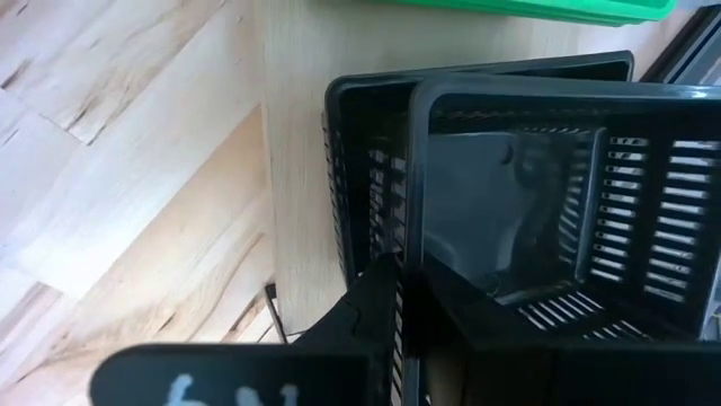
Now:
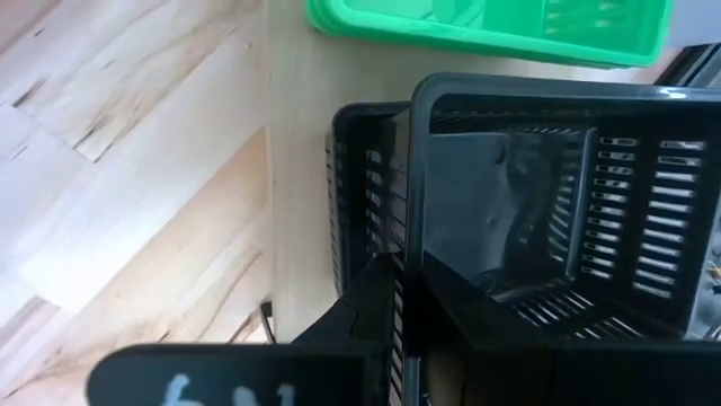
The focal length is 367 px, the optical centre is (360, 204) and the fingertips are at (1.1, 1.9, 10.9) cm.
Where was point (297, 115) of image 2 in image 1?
[294, 87]
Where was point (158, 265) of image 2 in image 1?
[159, 249]
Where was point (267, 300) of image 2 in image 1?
[271, 282]
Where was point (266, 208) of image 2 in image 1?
[266, 188]
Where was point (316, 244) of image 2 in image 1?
[318, 224]
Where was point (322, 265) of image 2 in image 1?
[326, 245]
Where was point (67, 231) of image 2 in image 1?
[65, 217]
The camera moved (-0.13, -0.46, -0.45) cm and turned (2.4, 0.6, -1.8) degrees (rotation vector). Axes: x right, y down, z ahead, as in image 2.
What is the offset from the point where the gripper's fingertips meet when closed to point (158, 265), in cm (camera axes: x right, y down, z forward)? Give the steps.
Match in image 1: (159, 249)
Lens distortion: small
Without the rotation = (159, 249) rotated by (-2.4, -0.6, 1.8) degrees = (151, 259)
Disparity in x = 151 - 158 = -7 px, too small to triangulate
Depth ~ 20.7 cm
Right of the camera = (x - centre x) * depth / focal length = (158 - 360) * 20.7 / 367 = -11.4 cm
Down from the camera = (y - centre y) * depth / focal length = (265 - 204) * 20.7 / 367 = 3.4 cm
Offset = (right, down, depth) - fingertips = (-11.4, 3.4, 20.7) - (1.1, 1.9, 10.9) = (-12.5, 1.5, 9.8) cm
Between the fingers? no
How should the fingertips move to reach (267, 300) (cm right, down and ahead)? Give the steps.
Match in image 1: (271, 282)
Lens distortion: small
Without the rotation = (271, 282) rotated by (-2.4, -0.6, 1.8) degrees = (263, 296)
Disparity in x = 263 - 267 = -4 px, too small to triangulate
Depth ~ 24.2 cm
Right of the camera = (x - centre x) * depth / focal length = (267 - 360) * 24.2 / 367 = -6.1 cm
Down from the camera = (y - centre y) * depth / focal length = (300 - 204) * 24.2 / 367 = 6.3 cm
Offset = (right, down, depth) - fingertips = (-6.1, 6.3, 24.2) - (1.1, 1.9, 10.9) = (-7.2, 4.4, 13.3) cm
Between the fingers? no
